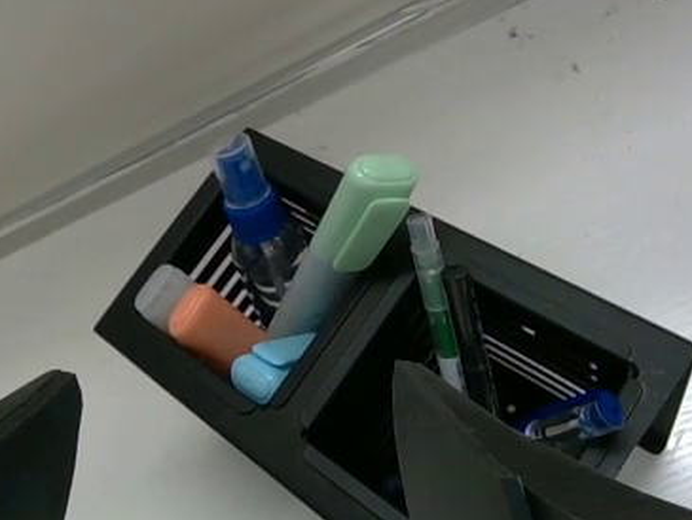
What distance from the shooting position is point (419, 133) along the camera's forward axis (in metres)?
0.449

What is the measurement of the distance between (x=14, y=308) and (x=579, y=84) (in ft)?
1.235

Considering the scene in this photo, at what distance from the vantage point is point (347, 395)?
259mm

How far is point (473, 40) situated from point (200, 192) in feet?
0.776

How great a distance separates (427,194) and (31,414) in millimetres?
335

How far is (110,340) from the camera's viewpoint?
28.7 centimetres

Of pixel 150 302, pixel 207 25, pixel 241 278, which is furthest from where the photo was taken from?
pixel 207 25

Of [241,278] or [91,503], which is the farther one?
[91,503]

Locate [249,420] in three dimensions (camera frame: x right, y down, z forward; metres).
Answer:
(-0.034, 0.055, 0.255)

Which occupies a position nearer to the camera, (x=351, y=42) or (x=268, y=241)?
(x=268, y=241)

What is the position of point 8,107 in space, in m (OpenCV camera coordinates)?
(-0.217, -0.098, 0.463)

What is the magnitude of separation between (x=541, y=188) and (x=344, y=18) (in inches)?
7.52

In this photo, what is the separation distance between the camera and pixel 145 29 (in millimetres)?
455

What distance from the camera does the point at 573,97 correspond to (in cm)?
43.0

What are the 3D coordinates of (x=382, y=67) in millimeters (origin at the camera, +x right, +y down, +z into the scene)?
(22, -121, 483)

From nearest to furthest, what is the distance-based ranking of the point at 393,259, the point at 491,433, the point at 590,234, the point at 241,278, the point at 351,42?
1. the point at 491,433
2. the point at 393,259
3. the point at 241,278
4. the point at 590,234
5. the point at 351,42

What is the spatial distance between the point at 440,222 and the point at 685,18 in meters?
0.252

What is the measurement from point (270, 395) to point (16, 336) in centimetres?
28.5

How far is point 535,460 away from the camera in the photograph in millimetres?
96

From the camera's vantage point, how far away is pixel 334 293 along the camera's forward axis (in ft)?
0.883

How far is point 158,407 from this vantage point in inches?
16.44

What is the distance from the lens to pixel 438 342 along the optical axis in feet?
0.864

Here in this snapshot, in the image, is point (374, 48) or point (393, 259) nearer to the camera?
point (393, 259)
